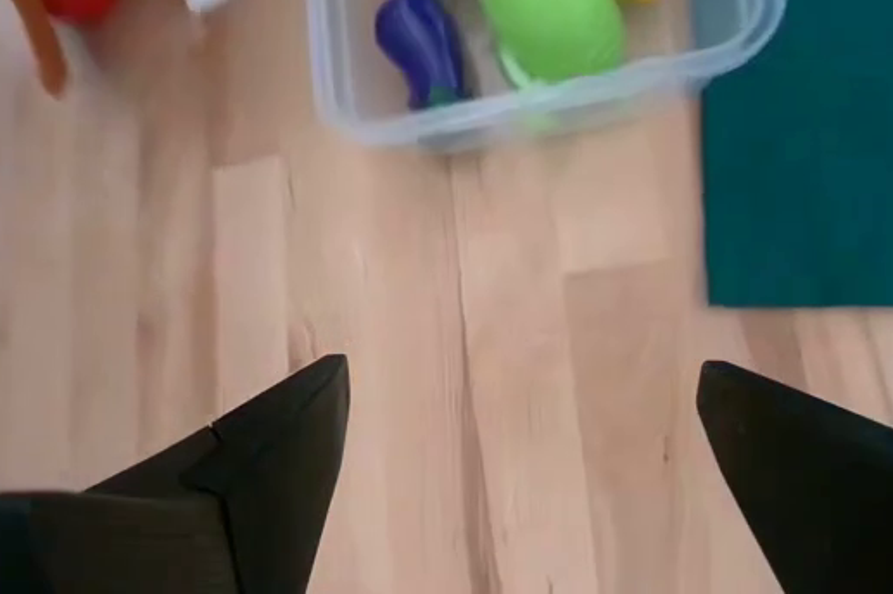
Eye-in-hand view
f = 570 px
In the camera image, is the purple eggplant up or down from the dark green cloth at (864, 125)?
Answer: up
Tell me whether the dark green cloth at (864, 125) is left or right of the purple eggplant in the image.
Answer: right
